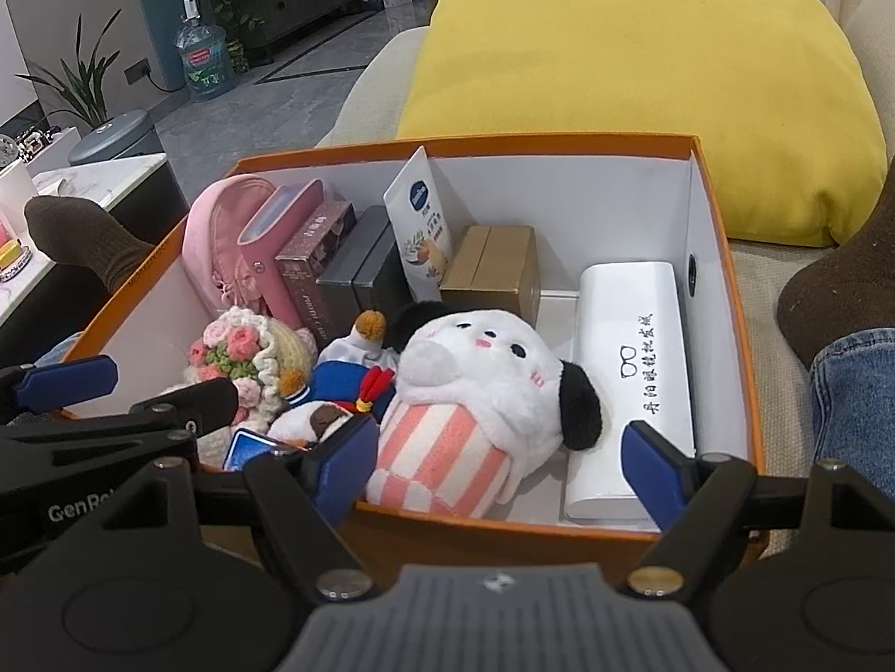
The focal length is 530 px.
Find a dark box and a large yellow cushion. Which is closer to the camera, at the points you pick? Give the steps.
Dark box: pixel (363, 276), depth ≈ 26.0 cm
Large yellow cushion: pixel (555, 27), depth ≈ 36.5 cm
Comparison: 26.0 < 36.5
Closer to the camera: dark box
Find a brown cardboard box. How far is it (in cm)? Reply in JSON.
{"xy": [493, 272], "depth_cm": 27.1}
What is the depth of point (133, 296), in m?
0.233
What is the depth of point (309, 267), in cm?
26.2
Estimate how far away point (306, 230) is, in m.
0.280
